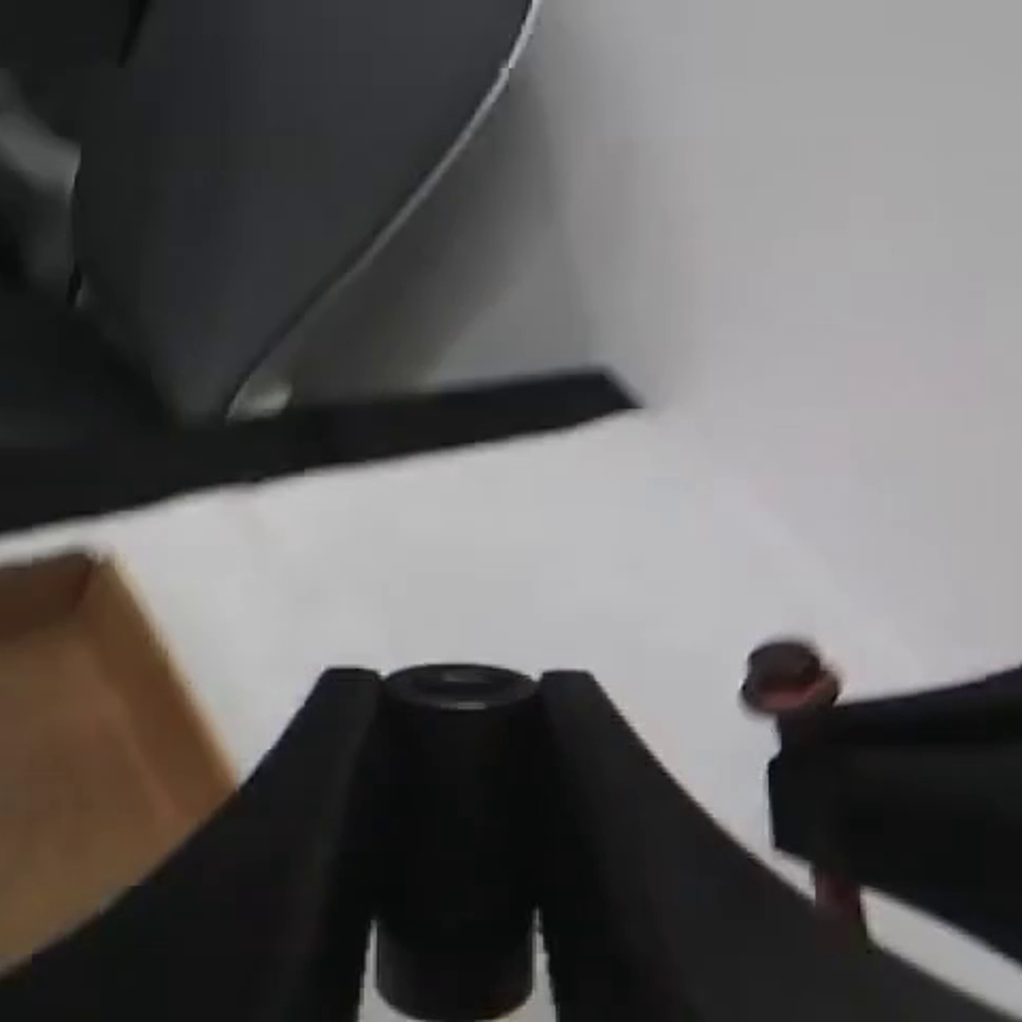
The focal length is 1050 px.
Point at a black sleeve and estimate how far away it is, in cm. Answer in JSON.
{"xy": [454, 746], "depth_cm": 10.4}
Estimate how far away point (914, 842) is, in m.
0.21
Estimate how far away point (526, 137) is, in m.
0.90
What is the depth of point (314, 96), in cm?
83.2
